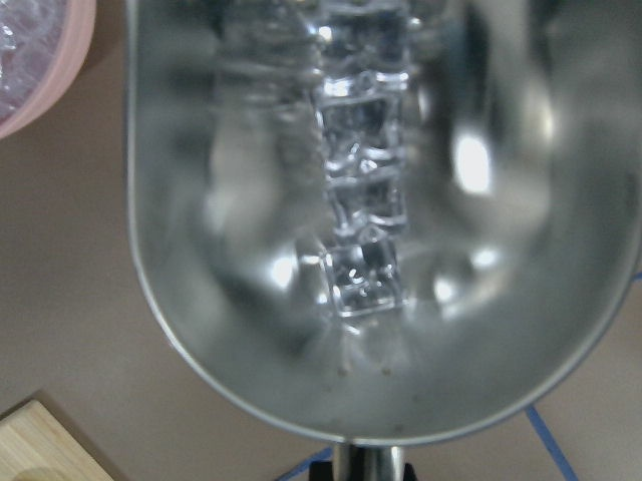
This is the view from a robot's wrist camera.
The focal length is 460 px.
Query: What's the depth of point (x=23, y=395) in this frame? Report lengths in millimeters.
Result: 383 millimetres
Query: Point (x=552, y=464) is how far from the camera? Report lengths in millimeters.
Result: 419 millimetres
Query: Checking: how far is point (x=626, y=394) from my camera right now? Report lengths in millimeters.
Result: 402 millimetres
